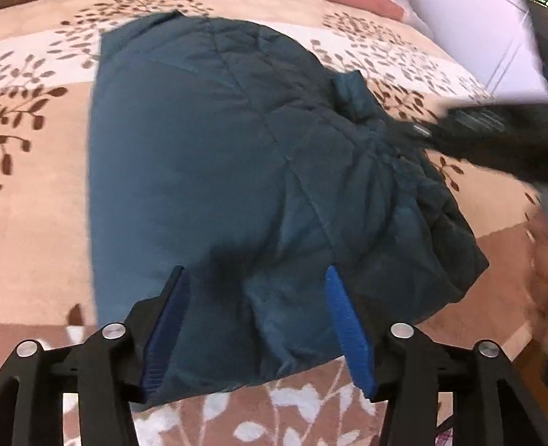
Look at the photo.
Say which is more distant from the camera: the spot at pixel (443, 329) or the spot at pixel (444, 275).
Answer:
spot at pixel (443, 329)
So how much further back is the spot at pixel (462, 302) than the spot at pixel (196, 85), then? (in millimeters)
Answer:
111
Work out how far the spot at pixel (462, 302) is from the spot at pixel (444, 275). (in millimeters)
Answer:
149
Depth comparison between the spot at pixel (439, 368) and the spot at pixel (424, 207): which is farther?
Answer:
spot at pixel (424, 207)
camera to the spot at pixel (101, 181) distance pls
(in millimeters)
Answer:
164
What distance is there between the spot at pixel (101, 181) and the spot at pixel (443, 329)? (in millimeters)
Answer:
314
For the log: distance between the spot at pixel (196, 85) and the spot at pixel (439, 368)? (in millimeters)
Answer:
183
